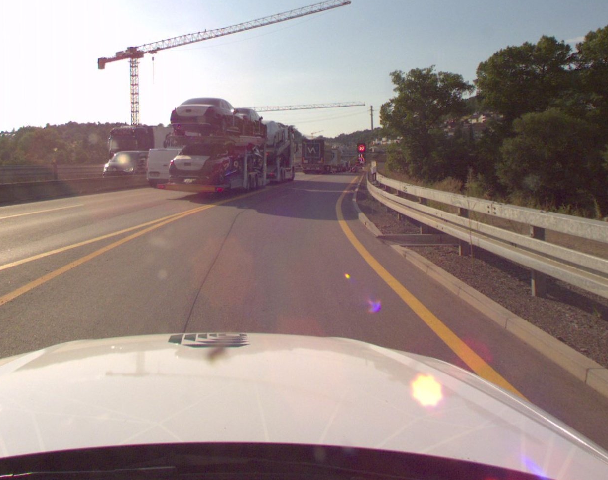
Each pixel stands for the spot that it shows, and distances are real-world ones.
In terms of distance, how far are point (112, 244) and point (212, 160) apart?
930cm

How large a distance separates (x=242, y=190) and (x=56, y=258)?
1452 cm

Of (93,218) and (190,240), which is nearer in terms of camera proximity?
(190,240)

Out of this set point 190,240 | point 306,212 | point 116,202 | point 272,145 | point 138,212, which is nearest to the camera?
point 190,240

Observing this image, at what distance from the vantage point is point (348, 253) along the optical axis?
7.86 metres

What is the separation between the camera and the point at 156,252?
24.3ft

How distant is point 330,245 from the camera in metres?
8.55

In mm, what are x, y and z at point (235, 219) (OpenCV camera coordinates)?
(-1704, -474, 11485)

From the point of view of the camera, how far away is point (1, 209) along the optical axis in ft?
41.1

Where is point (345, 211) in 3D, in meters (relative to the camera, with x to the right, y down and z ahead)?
(1.00, -0.79, 13.74)

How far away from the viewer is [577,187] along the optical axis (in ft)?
279

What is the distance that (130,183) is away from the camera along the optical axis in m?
22.9

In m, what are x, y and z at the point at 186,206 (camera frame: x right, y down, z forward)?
(-3.66, -0.97, 14.37)

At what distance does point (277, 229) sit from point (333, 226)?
4.01 feet

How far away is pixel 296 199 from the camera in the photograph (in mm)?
17675

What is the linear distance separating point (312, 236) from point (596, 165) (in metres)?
85.1

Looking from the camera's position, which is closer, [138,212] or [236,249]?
[236,249]

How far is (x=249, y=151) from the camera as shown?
72.5ft

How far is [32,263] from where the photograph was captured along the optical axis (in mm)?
6239

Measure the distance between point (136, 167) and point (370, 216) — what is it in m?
17.4

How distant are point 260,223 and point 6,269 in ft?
19.2

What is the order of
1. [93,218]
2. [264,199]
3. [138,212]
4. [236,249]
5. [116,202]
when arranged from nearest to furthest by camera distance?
[236,249] < [93,218] < [138,212] < [116,202] < [264,199]
